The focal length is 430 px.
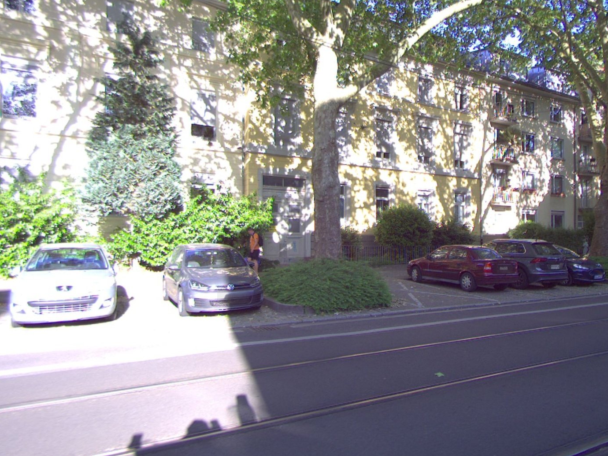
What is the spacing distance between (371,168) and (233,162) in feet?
26.4

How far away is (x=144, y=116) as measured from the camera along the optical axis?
16.7 m

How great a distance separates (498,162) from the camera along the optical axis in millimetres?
29550

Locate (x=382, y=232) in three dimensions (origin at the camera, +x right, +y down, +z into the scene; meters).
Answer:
(3.99, 0.21, 21.61)

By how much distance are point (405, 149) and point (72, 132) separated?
56.4 ft

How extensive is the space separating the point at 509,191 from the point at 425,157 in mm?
7647

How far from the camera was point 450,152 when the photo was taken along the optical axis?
27648 millimetres

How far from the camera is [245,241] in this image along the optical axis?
21.1 m

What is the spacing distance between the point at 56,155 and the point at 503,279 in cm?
1760

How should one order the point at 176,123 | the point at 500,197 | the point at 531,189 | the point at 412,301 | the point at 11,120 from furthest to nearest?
the point at 531,189 > the point at 500,197 > the point at 176,123 > the point at 11,120 > the point at 412,301

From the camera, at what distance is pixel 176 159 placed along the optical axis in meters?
17.2

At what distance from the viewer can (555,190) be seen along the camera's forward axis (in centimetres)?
3232

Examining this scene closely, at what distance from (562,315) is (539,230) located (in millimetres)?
20984

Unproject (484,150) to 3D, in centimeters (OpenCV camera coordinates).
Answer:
(1254, -515, 2897)

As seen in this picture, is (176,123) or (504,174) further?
(504,174)

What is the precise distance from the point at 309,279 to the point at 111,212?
12.7 metres

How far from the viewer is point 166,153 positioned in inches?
662

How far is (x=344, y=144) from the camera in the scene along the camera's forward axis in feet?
80.0

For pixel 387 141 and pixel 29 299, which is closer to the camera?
pixel 29 299

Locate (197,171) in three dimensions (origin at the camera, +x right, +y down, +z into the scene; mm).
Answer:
(-4945, -2554, 21116)

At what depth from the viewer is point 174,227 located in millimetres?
17273

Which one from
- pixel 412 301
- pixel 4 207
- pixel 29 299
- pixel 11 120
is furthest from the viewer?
pixel 11 120

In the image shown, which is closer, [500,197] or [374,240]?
[374,240]
